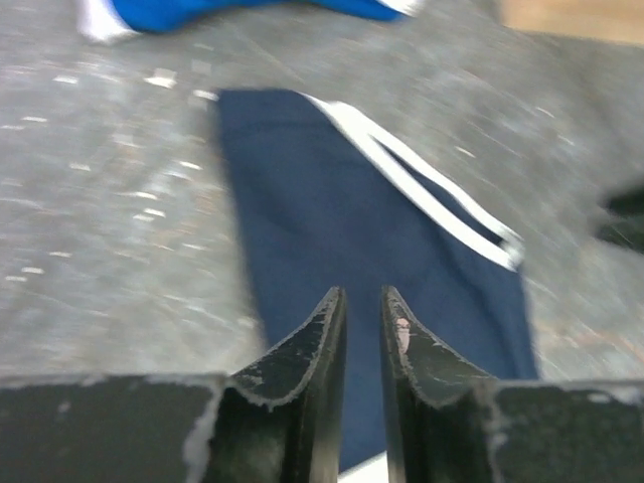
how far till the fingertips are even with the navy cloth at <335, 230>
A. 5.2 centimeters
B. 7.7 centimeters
B

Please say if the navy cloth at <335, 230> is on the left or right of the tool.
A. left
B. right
A

